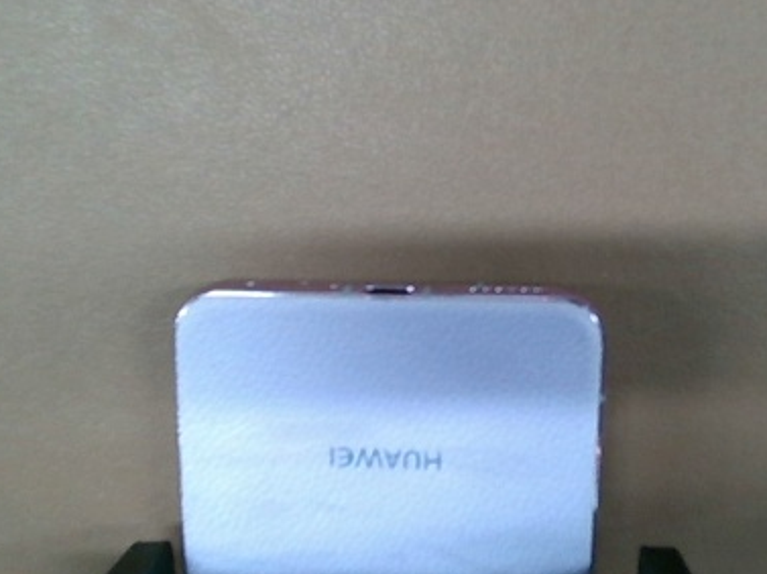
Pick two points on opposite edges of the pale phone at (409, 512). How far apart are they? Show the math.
Real span ≈ 6.8 cm
Edges: (182, 512), (595, 512)
Apparent span = 595 − 182 = 413 px
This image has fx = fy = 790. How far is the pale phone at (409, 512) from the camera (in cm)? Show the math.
Distance from the camera = focal length × real span ÷ apparent span = 790 × 6.8 ÷ 413 = 13.0 cm
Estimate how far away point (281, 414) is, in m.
0.126
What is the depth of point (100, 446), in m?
0.151
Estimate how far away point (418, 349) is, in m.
0.125
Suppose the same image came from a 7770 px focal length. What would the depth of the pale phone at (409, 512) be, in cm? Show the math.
Distance from the camera = focal length × real span ÷ apparent span = 7770 × 6.8 ÷ 413 = 127.9 cm
